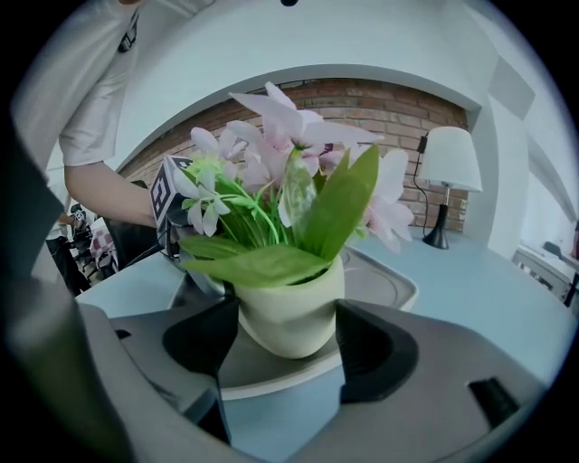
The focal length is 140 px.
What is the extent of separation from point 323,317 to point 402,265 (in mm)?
279

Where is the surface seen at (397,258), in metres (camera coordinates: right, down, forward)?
(0.257, 0.066, 0.270)

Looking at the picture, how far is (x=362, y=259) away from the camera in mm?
237

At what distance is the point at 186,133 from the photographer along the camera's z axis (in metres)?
0.674

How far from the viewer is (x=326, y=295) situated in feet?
0.247

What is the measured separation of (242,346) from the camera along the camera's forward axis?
10.5cm

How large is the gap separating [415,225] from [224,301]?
0.778 meters

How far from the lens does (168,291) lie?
0.173 metres

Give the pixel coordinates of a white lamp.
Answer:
(450, 172)

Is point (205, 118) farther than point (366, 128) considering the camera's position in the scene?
Yes

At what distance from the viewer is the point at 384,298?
14.6cm

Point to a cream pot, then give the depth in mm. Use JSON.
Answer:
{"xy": [290, 316], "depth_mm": 71}

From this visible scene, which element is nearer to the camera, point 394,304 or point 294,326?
point 294,326

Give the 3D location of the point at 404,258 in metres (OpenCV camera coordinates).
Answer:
(0.279, 0.067, 0.268)

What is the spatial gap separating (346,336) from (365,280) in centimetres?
14.8

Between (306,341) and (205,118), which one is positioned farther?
(205,118)

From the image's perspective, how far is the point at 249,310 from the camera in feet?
0.261

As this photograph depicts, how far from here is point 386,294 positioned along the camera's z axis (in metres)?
0.152

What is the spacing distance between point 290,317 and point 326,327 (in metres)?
0.032
